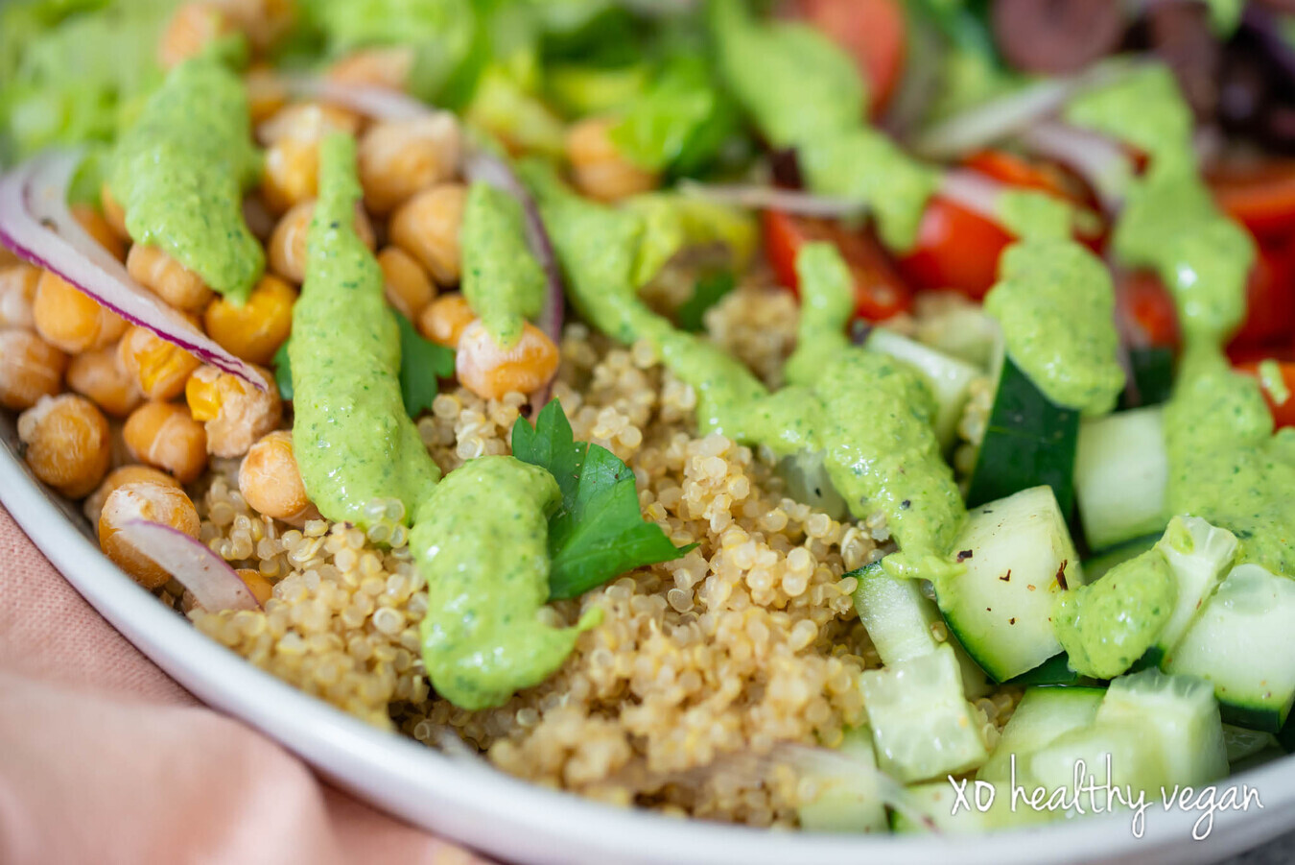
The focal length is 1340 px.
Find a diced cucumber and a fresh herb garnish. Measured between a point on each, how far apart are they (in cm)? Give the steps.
Diced cucumber: pixel (1010, 583), depth ≈ 13.9 cm
Fresh herb garnish: pixel (588, 509), depth ≈ 13.8 cm
Gap across the image ≈ 4.4 cm
Depth gap = 13.9 - 13.8 = 0.1 cm
Straight-line distance = sqrt(gap across the image^2 + depth gap^2) = sqrt(4.4^2 + 0.1^2) = 4.4 cm
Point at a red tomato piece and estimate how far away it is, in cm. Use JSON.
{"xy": [855, 254], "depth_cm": 18.6}
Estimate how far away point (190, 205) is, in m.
0.15
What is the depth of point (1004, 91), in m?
0.21
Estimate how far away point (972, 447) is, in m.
0.16
